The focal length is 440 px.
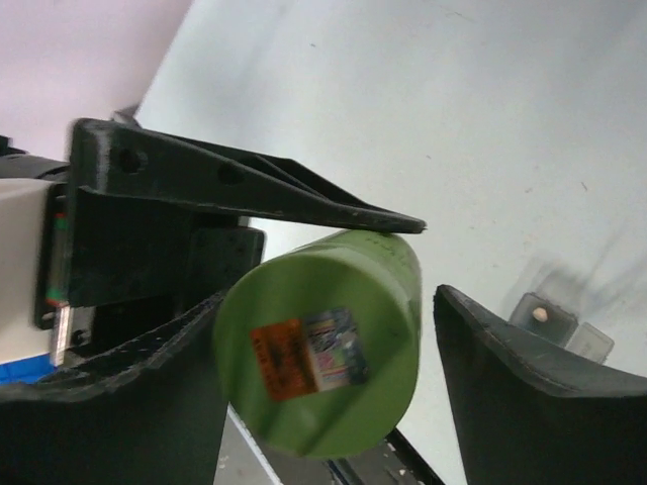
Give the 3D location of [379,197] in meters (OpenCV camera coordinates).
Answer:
(0.052, -0.041, 0.399)

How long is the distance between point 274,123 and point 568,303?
343 mm

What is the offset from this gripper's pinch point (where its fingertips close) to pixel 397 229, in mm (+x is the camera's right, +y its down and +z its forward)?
(25, -23, 26)

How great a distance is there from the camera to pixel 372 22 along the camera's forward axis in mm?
425

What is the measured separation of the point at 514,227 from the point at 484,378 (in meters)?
0.26

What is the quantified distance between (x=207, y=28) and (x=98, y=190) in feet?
1.72

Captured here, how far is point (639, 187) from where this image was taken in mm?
284

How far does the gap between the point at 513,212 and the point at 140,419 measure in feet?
1.04

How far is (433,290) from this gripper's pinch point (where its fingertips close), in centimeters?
22.9

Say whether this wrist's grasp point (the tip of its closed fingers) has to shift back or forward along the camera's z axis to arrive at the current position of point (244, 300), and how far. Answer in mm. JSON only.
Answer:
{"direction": "back", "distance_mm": 47}

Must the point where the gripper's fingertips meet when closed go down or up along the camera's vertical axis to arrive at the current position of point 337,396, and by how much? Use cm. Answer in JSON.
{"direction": "down", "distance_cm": 1.7}

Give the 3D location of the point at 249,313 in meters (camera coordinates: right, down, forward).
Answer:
(-0.017, 0.017, 0.102)

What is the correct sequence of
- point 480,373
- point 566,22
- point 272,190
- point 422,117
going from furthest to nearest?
point 422,117 → point 566,22 → point 272,190 → point 480,373

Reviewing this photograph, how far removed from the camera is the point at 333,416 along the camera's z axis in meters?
0.10

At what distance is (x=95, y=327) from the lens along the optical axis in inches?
6.08

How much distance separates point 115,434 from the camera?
6.5cm

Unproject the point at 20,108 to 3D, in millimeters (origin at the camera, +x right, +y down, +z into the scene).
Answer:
(-412, -182, 603)

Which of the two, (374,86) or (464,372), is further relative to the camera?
(374,86)

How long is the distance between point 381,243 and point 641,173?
24.2cm

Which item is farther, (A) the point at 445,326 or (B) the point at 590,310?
(B) the point at 590,310

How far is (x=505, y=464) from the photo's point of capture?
3.23 inches

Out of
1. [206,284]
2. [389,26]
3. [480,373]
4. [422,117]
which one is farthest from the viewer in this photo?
[389,26]

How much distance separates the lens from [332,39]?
1.481ft

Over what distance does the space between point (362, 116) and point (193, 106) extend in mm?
264

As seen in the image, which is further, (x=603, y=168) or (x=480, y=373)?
(x=603, y=168)

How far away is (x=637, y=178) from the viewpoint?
0.28 metres

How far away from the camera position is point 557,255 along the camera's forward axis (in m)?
0.31
